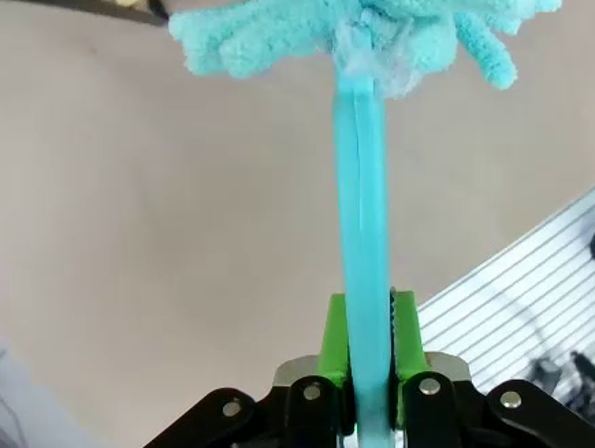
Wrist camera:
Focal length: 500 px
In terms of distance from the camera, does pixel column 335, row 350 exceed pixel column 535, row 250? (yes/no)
No.
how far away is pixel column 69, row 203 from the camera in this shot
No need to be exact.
About 48 centimeters.
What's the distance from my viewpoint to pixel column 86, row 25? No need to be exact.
About 42 centimeters.
